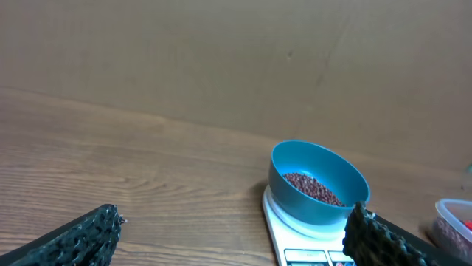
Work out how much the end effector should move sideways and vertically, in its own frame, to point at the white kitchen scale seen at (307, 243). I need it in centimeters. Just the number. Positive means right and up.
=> 10.7, -23.5
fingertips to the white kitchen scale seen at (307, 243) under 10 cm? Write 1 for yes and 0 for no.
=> 0
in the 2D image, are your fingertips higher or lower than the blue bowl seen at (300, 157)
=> lower
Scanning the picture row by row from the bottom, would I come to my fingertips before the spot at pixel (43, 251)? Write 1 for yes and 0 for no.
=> 0
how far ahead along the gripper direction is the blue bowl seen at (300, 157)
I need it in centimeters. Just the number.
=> 33.4
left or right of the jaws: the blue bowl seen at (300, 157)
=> right
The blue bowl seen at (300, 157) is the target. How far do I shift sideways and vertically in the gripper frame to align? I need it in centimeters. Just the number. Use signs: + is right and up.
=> 12.6, -17.8
